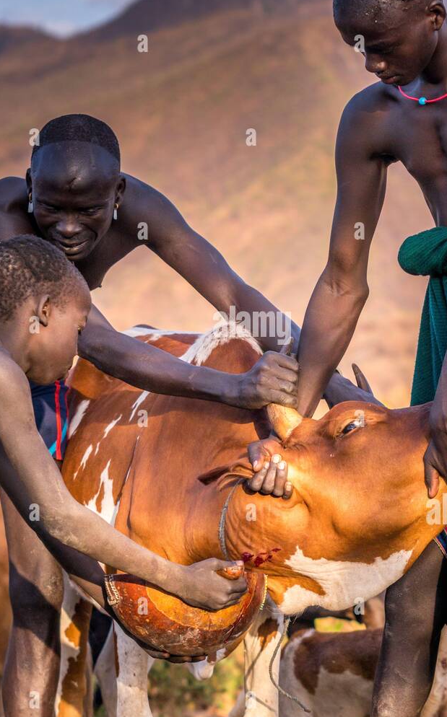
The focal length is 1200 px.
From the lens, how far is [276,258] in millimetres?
23296

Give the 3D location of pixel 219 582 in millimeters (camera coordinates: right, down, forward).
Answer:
(-9, 589, 3155)

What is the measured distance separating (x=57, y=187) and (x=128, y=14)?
1500 inches

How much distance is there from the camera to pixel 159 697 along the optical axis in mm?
6055

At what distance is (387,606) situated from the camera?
11.5 ft

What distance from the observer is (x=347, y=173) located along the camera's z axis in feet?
12.1

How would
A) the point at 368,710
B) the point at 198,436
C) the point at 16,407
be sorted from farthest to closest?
the point at 368,710, the point at 198,436, the point at 16,407

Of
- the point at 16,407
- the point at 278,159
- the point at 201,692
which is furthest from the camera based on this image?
the point at 278,159

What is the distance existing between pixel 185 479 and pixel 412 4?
1525mm

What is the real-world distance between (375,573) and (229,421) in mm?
693

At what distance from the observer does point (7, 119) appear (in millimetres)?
32527

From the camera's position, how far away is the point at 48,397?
14.1ft

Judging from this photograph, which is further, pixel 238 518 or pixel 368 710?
pixel 368 710

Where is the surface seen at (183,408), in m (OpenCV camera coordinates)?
(-0.13, 0.16, 3.89)

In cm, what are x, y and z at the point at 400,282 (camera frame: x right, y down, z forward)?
(321, -138, 2168)

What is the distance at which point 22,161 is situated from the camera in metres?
27.9

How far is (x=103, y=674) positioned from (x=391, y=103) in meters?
2.92

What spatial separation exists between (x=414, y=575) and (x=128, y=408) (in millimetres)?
1272

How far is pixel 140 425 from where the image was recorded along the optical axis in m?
4.10

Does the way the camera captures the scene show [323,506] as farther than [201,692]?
No

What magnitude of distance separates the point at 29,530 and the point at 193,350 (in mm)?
808

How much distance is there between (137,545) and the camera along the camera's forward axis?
3166 mm

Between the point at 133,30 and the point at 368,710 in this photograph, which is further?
the point at 133,30
